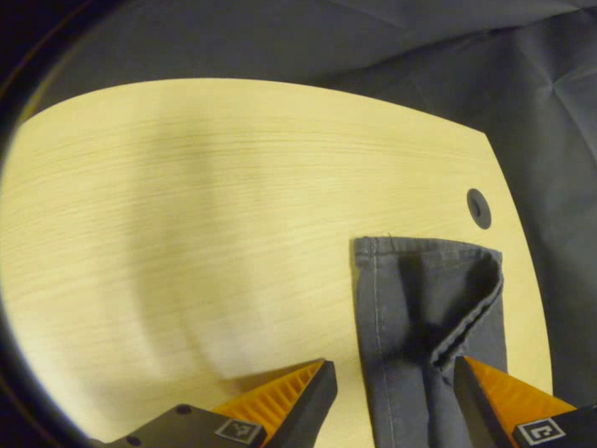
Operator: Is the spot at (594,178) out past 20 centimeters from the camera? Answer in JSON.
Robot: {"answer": true}
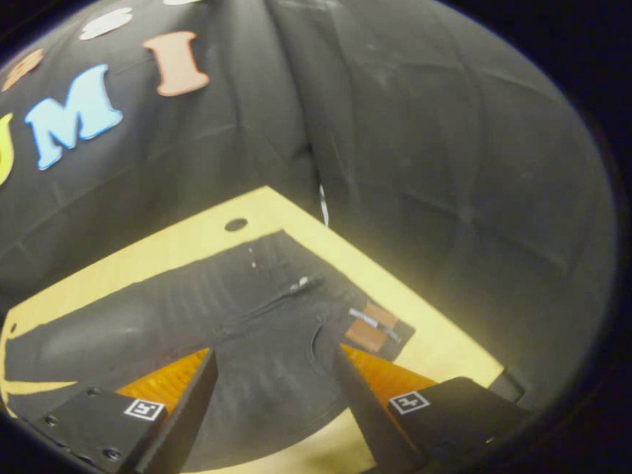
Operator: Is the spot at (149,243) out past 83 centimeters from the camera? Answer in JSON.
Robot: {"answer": false}
